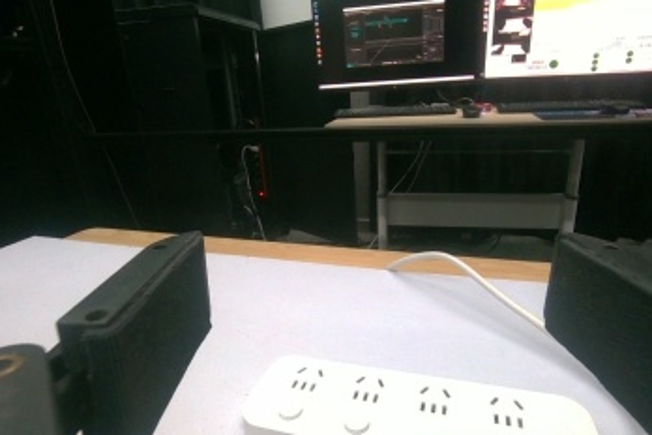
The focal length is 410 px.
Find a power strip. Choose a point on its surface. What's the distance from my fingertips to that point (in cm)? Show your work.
Where the fingertips would meet: pixel (363, 248), depth ~ 11.2 cm
Power strip: pixel (422, 413), depth ~ 24.4 cm
Ahead = object depth - fingertip depth = 24.4 - 11.2 = 13.2 cm
Right of the fingertips ~ 4.6 cm
Down from the fingertips ~ 10.7 cm
Distance = sqrt(ahead**2 + right**2 + down**2) = sqrt(13.2**2 + 4.6**2 + 10.7**2) = 17.6 cm
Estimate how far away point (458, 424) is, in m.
0.233
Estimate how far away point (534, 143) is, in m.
2.044
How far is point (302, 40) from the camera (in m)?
2.064
